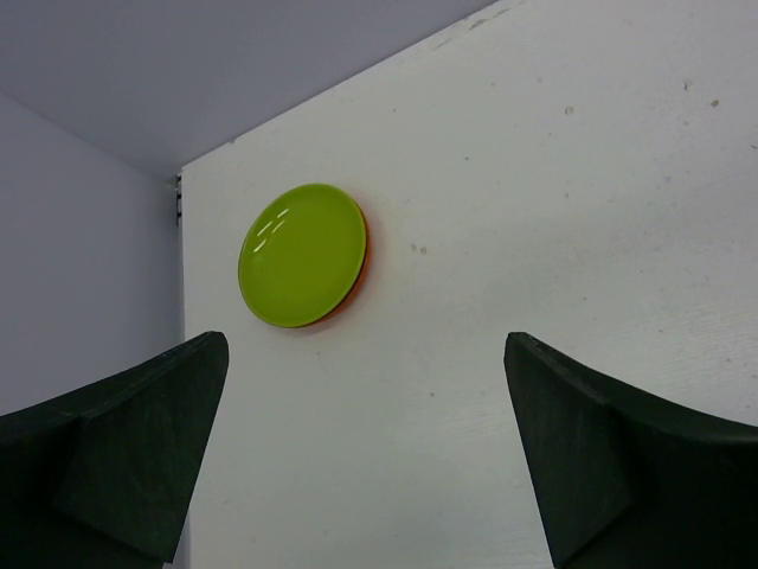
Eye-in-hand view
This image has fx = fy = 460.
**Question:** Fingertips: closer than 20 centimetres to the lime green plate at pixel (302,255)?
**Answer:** No.

